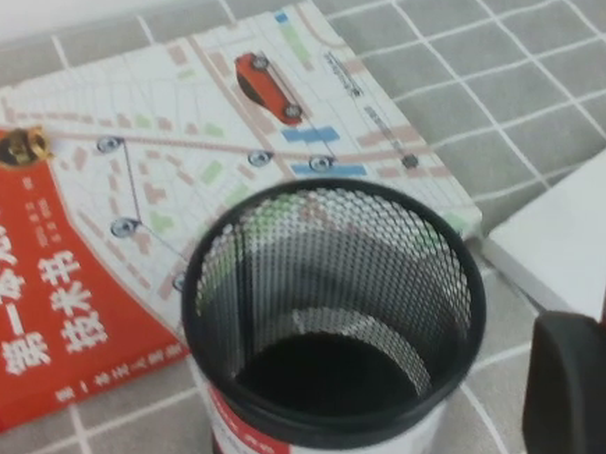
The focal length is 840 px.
depth check: the point at x=257, y=244 vs the point at x=297, y=365, which is farther
Answer: That would be the point at x=297, y=365.
Checking: how far is the point at x=422, y=442 from my camera right now?
Answer: 10.7 in or so.
What's the camera's distance to the point at x=361, y=160?
Answer: It's 16.2 in away.
Depth of the point at x=248, y=138 from the viewer?
Answer: That's 16.7 in.
dist the point at x=422, y=442 to the point at x=25, y=130?
Answer: Roughly 10.3 in.
